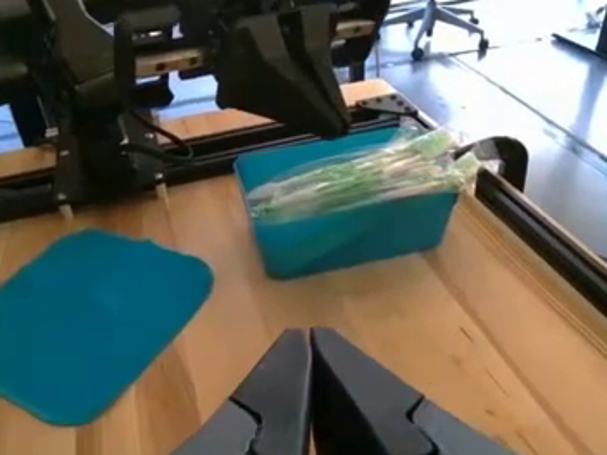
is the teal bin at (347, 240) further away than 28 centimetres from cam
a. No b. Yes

b

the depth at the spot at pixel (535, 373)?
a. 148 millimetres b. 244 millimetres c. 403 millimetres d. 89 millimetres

c

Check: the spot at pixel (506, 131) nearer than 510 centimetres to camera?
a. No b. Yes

b

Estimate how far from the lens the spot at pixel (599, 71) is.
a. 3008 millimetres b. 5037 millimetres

a

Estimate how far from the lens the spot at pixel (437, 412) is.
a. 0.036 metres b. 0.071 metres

b

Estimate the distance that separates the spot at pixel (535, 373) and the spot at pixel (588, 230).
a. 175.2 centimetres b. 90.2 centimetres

a

